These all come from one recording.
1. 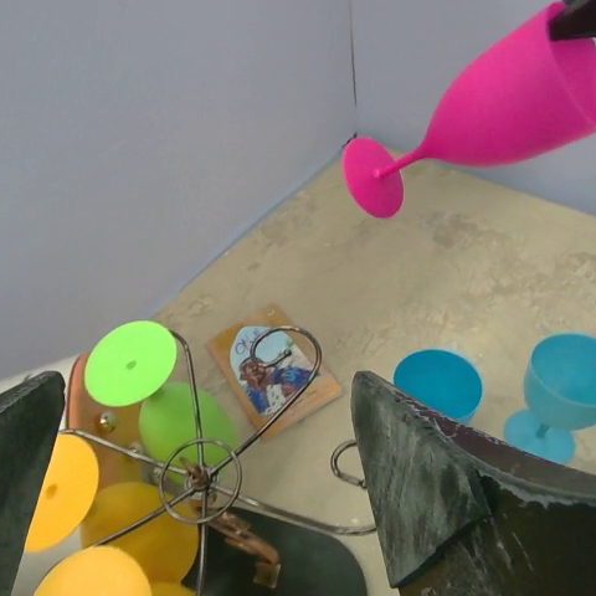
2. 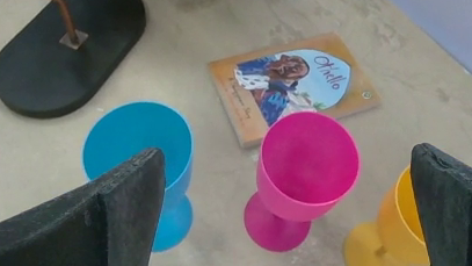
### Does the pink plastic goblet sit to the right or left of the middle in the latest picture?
right

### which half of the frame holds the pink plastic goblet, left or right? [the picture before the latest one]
right

